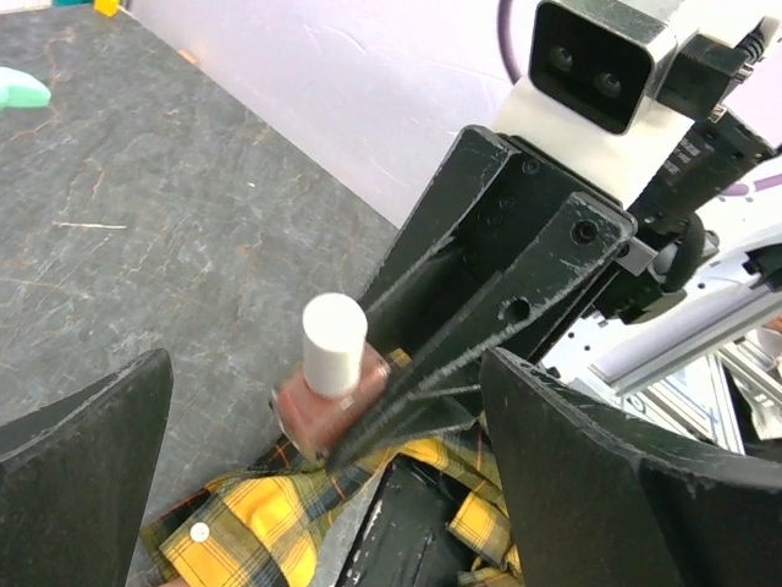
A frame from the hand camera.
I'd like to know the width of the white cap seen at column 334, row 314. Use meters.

In reality, the white cap seen at column 334, row 314 is 0.015 meters wide.

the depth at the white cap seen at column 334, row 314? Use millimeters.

Along the camera's viewing axis, the white cap seen at column 334, row 314 is 132 millimeters out.

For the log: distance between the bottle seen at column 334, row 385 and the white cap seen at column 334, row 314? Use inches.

The bottle seen at column 334, row 385 and the white cap seen at column 334, row 314 sit about 1.0 inches from each other.

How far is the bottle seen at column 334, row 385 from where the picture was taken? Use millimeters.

The estimated depth of the bottle seen at column 334, row 385 from the camera is 148 millimeters.

